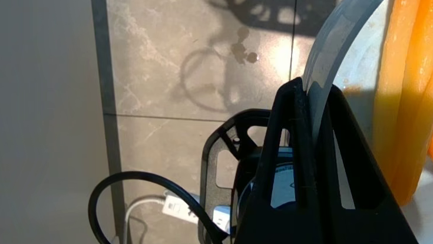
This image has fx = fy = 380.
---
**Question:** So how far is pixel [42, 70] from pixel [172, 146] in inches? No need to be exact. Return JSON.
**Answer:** {"result_in": 15}

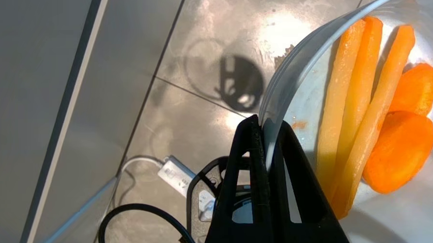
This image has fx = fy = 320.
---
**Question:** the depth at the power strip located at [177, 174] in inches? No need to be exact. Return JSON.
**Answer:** {"result_in": 33}

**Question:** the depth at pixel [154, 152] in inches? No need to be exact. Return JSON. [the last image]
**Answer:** {"result_in": 34}

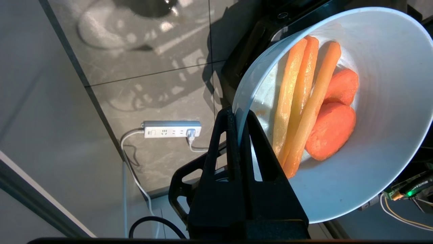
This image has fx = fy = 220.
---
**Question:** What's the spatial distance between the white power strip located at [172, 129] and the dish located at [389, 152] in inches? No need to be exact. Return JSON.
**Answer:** {"result_in": 29}

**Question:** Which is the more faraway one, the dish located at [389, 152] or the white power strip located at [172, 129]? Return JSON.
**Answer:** {"result": "white power strip"}

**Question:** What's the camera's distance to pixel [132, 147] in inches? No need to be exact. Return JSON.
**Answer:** {"result_in": 34}

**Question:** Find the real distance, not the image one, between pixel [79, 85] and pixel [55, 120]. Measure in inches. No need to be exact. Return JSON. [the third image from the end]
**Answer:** {"result_in": 4}

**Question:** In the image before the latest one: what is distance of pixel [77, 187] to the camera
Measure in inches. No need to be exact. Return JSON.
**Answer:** {"result_in": 21}

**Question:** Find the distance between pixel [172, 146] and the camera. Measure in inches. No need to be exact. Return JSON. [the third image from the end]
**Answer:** {"result_in": 35}

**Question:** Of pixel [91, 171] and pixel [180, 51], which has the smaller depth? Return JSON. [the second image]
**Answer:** {"result": "pixel [91, 171]"}

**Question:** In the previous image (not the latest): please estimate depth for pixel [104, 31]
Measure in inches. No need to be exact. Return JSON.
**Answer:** {"result_in": 16}

